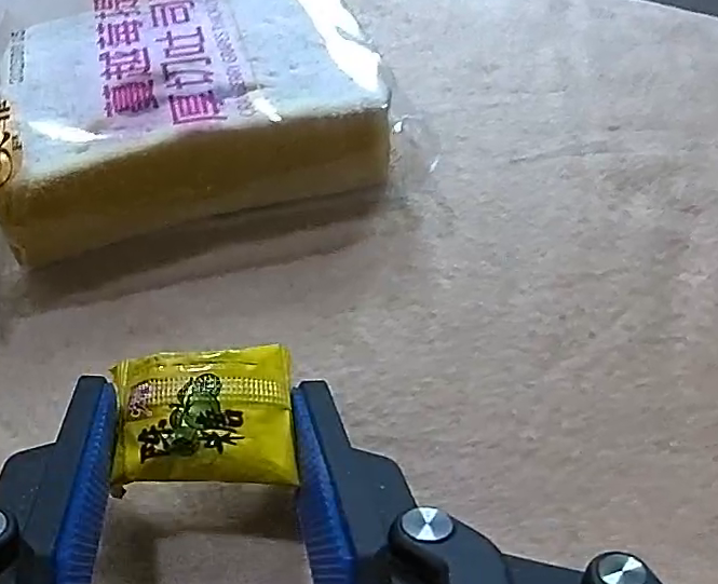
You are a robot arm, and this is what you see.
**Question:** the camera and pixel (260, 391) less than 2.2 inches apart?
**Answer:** no

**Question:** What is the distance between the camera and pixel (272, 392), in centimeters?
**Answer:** 12.0 centimeters

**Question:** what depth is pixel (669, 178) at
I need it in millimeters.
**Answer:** 192 millimeters

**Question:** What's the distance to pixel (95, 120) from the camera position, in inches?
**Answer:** 5.8 inches

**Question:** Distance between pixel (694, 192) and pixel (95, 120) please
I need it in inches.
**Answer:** 6.9 inches

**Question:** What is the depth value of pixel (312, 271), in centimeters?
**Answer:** 16.6 centimeters

